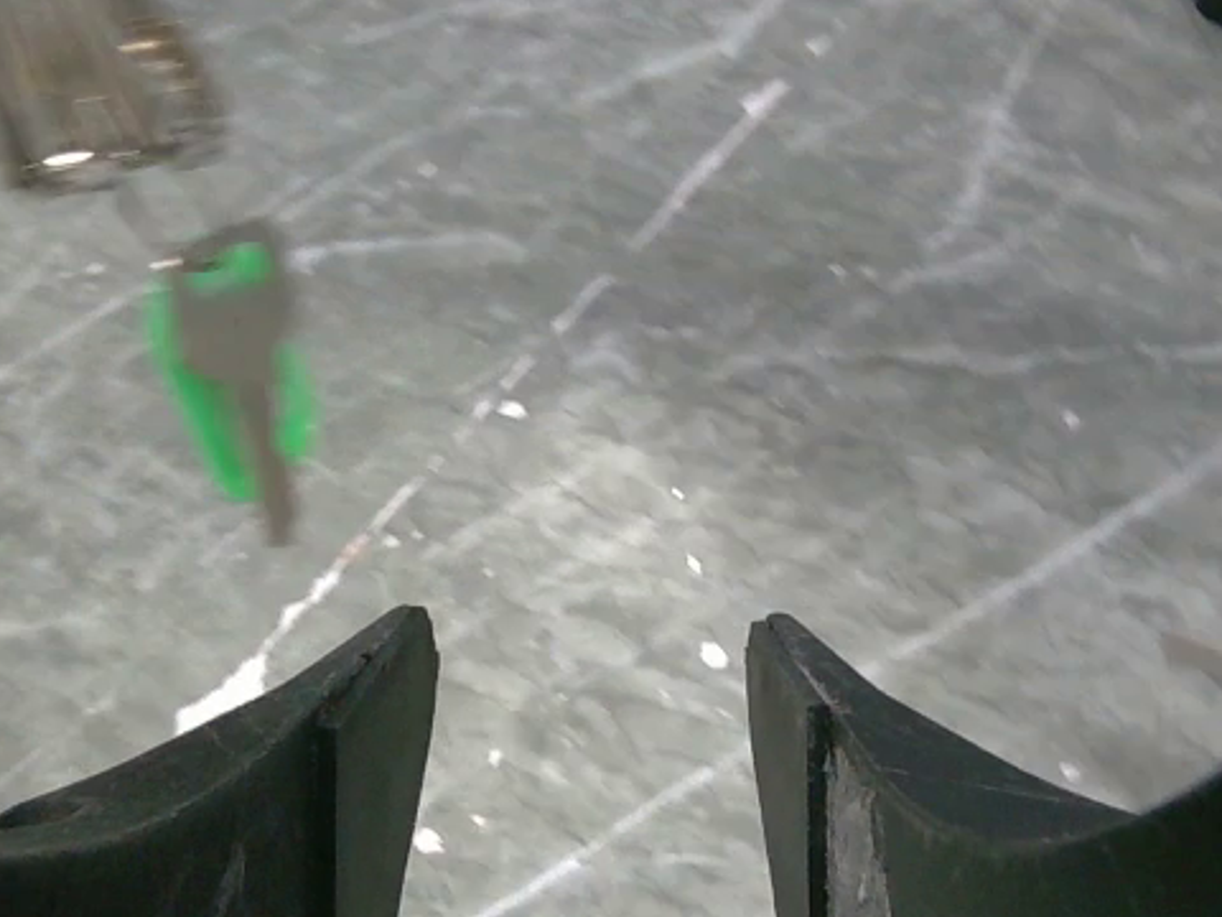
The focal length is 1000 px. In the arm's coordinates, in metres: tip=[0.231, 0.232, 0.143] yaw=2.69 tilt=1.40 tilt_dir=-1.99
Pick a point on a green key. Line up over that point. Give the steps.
Green key: pixel (230, 390)
Spot straight below the gripper: (712, 819)
Offset right in the image ~ -0.171 m
Offset up in the image ~ 0.157 m
Image right, in the arm's axes = (cos(yaw), sin(yaw)) = (cos(2.69), sin(2.69)) = (-0.900, 0.436)
Image up, in the arm's axes = (-sin(yaw), cos(yaw)) = (-0.436, -0.900)
Move = offset right * image right + offset up * image up = -0.171 * (-0.900, 0.436) + 0.157 * (-0.436, -0.900) = (0.085, -0.216) m
New position = tip + move = (0.231, 0.232) + (0.085, -0.216) = (0.316, 0.016) m
Distance to move = sqrt(0.085**2 + (-0.216)**2) = 0.232 m
Lined up before moving (within 0.02 m)? 0.232 >= 0.02, so no
